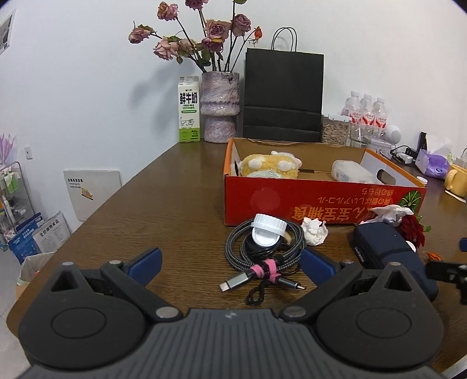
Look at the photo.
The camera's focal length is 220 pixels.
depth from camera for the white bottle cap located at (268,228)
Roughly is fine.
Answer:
23 centimeters
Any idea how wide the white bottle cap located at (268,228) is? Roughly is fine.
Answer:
3 centimeters
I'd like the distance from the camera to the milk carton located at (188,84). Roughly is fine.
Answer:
66 centimeters
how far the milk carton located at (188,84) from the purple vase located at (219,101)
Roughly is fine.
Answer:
13 centimeters
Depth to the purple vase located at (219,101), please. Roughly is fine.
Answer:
64 centimeters
